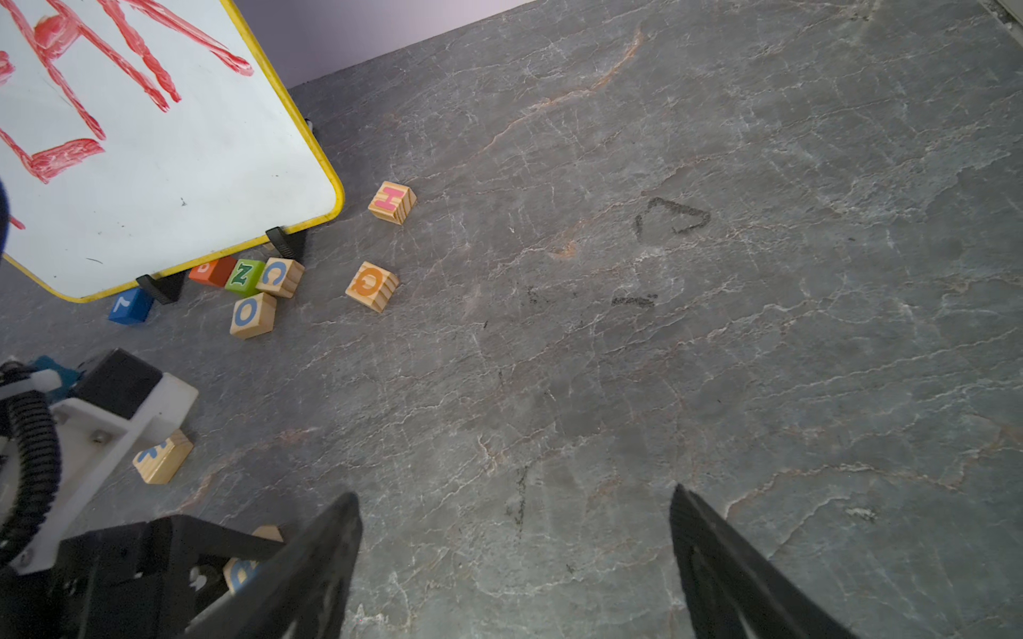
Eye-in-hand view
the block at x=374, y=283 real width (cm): 3.2
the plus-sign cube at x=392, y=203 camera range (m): 0.310
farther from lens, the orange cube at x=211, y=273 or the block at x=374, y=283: orange cube
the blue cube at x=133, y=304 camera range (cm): 34.9
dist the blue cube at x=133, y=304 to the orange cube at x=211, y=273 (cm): 9.2
